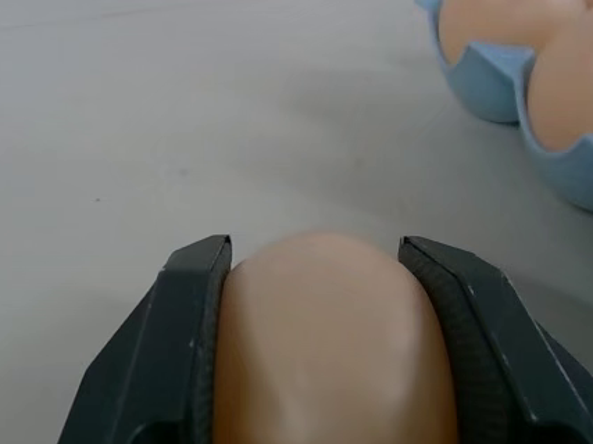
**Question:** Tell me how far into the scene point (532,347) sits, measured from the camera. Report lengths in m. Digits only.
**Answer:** 0.066

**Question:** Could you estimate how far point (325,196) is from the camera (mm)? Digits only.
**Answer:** 146

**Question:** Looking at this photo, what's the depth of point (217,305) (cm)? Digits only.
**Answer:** 7.9

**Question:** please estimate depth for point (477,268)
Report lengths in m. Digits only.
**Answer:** 0.080

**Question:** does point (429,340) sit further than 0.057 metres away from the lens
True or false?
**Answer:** True

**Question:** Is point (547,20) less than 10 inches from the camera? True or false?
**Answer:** True

